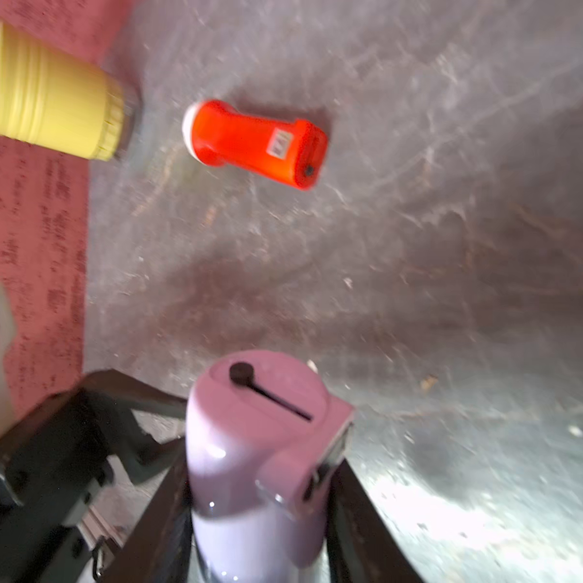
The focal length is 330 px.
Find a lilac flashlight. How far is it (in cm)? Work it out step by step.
Position in the image: (267, 423)
Opposite edges: (188, 466), (336, 466)
Size in pixels = 336 - 188 = 148 px
Actual size ≈ 3.2 cm
Depth = focal length · actual size / size in pixels = 330 · 3.2 / 148 = 7.1 cm
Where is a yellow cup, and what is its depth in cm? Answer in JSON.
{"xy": [53, 98], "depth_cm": 37.4}
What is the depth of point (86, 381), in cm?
18.3
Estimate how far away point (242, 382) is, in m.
0.08
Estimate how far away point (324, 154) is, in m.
0.22
